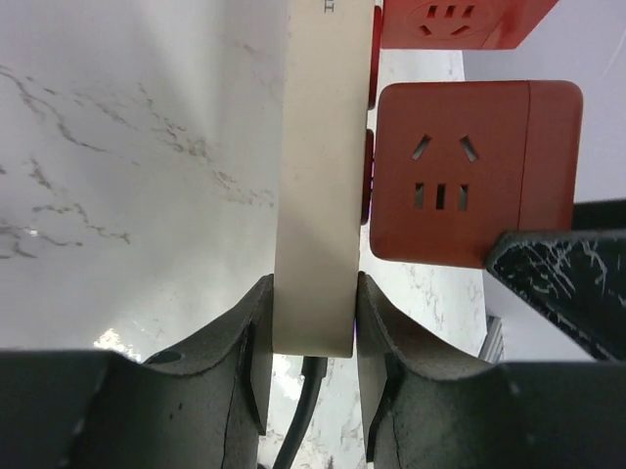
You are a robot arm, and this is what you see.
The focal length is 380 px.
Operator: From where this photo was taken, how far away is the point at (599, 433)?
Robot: 3.0 centimetres, roughly.
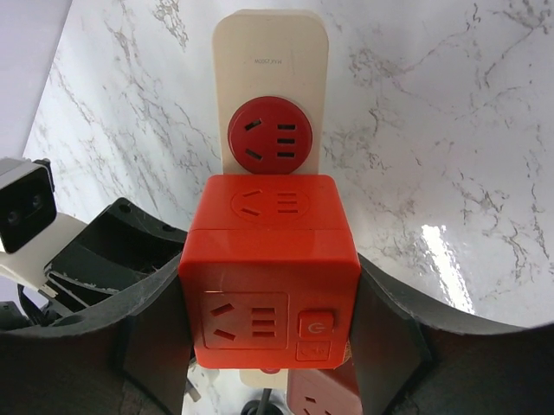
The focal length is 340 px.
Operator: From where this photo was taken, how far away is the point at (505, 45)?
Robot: 13.4 centimetres, roughly.
